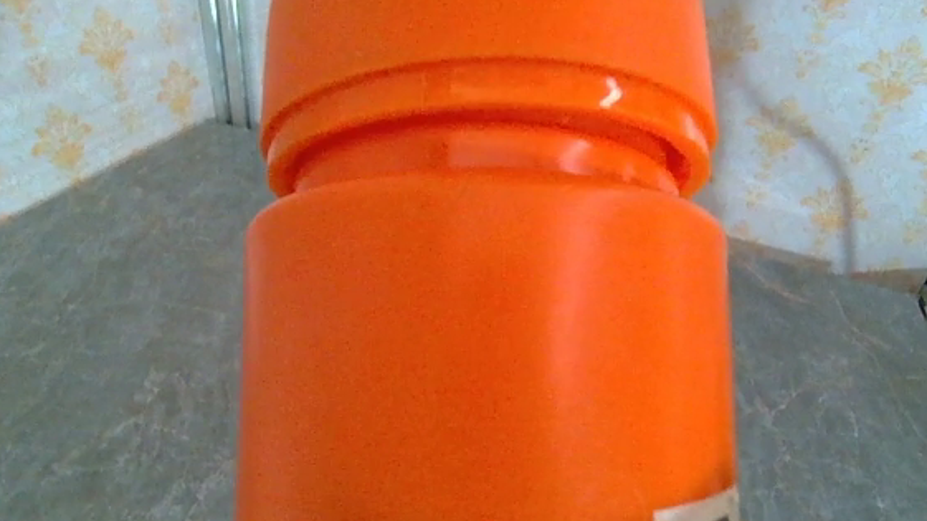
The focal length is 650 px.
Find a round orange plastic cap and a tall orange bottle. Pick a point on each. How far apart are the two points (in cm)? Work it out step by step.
Round orange plastic cap: pixel (562, 17), depth: about 5.2 cm
Tall orange bottle: pixel (488, 468), depth: about 4.7 cm
Difference in the image plane: about 3.5 cm
Depth difference = 5.2 - 4.7 = 0.5 cm
Total distance = sqrt(difference in the image plane^2 + depth difference^2) = sqrt(3.5^2 + 0.5^2) = 3.5 cm
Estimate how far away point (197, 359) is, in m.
0.397
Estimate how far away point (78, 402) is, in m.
0.360
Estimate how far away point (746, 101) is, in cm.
57.4
